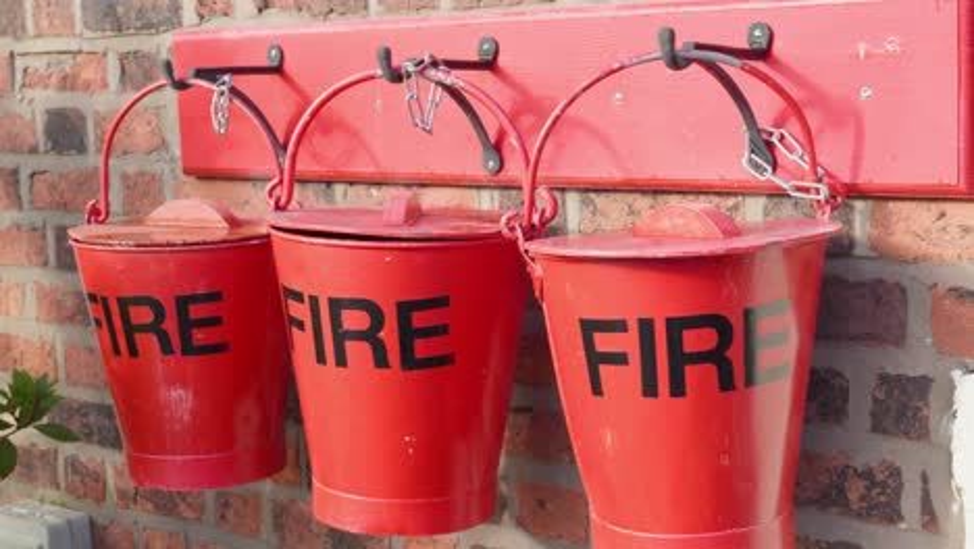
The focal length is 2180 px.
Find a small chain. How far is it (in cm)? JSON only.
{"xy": [793, 157], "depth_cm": 215.6}
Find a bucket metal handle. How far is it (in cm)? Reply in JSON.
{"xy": [754, 161], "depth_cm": 219.0}
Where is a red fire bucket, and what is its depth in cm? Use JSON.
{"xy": [400, 352], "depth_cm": 217.7}
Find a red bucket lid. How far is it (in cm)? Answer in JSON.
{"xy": [685, 233], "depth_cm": 203.8}
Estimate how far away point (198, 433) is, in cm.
245.0
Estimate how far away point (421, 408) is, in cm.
219.9
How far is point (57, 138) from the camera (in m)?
2.871
